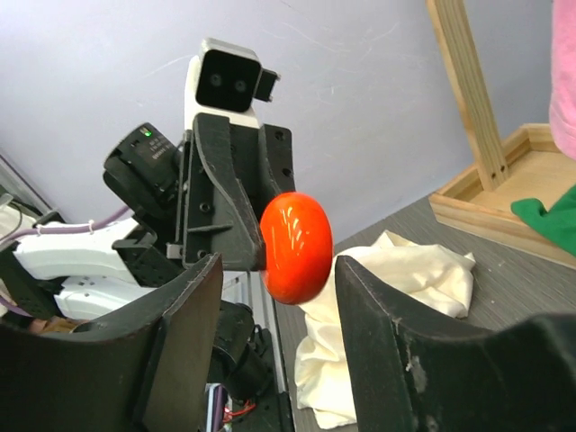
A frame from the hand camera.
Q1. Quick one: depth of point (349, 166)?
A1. 71.6 cm

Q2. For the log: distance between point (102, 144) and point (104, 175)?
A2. 42.8 cm

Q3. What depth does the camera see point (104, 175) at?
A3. 29.0 cm

